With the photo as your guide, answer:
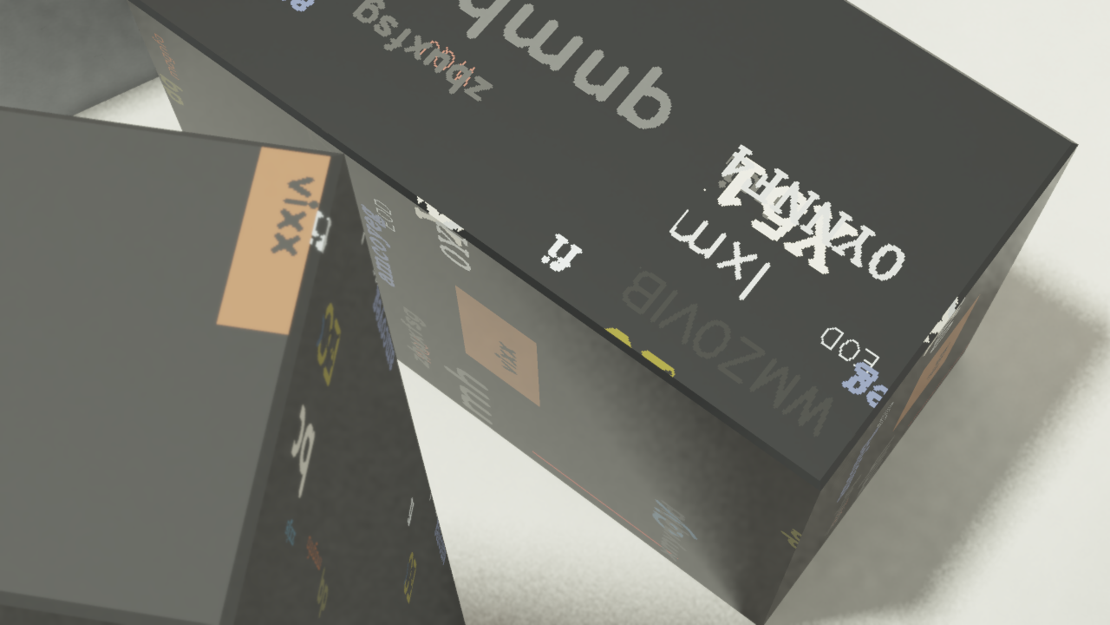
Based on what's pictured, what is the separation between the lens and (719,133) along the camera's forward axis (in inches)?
9.52

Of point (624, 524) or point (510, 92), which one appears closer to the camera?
point (510, 92)

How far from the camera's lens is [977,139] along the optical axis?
24.1cm

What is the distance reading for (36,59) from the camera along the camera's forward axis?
1.033ft

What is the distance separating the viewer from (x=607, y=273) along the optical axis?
9.20 inches

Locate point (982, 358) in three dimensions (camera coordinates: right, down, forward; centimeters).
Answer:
(7.6, 0.8, 31.3)

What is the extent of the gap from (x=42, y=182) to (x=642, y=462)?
0.473ft

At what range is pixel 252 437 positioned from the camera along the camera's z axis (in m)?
0.125

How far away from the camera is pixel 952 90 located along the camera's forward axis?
244mm

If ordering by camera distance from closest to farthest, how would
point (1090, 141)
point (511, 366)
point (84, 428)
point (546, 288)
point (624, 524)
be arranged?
1. point (84, 428)
2. point (546, 288)
3. point (511, 366)
4. point (624, 524)
5. point (1090, 141)

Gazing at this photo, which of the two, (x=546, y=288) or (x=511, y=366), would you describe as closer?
(x=546, y=288)

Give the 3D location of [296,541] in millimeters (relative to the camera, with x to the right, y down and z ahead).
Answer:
(-20, 18, 138)

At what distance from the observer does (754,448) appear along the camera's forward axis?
0.742 feet

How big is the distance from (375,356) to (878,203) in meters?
0.098

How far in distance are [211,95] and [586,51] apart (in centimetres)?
5.8

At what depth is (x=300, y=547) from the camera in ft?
0.460

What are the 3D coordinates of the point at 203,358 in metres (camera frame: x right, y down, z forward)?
(-0.026, 0.003, 0.128)

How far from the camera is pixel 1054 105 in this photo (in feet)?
1.093

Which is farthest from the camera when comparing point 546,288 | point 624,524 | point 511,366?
point 624,524

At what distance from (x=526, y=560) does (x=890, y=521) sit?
0.206 feet

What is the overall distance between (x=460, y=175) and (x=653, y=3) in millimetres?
38

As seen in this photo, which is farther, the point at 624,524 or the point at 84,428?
the point at 624,524

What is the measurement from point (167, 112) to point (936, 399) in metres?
0.153
